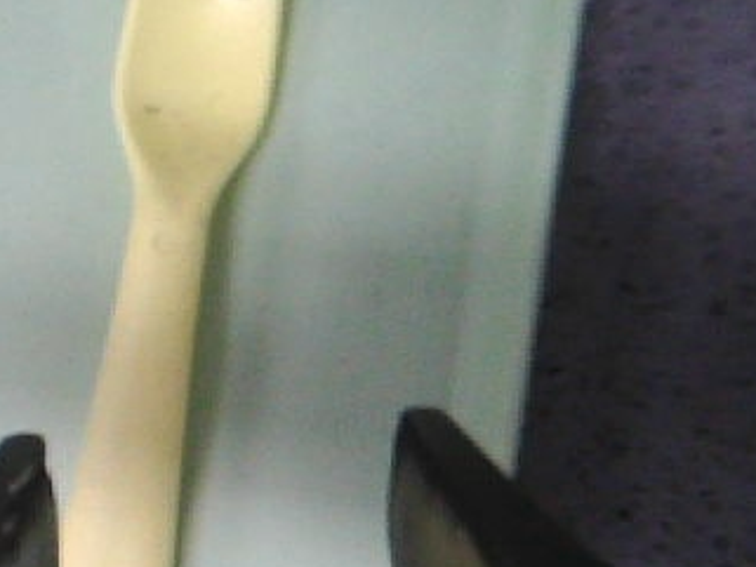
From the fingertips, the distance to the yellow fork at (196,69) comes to 8.5 centimeters.
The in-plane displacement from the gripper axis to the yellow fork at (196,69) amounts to 0.6 centimeters left and 2.5 centimeters up.
